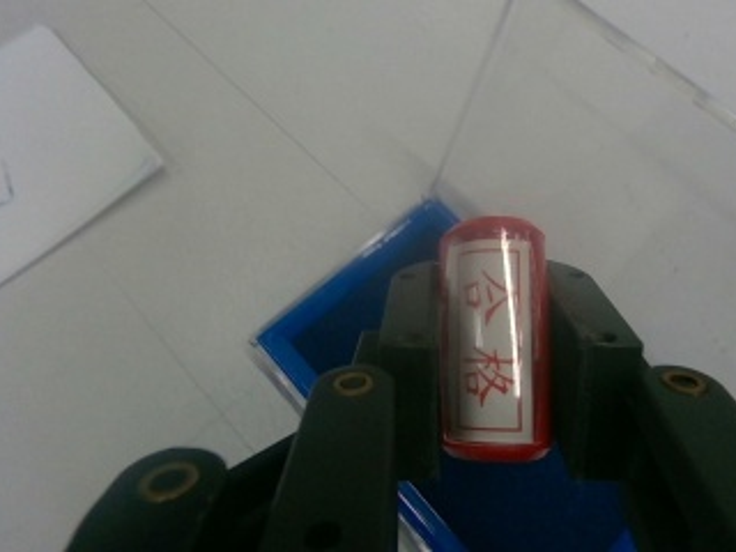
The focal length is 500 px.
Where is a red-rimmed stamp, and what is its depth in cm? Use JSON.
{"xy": [493, 334], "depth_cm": 8.7}
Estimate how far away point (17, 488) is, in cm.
16.5
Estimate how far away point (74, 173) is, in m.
0.208
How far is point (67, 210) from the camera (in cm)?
20.1
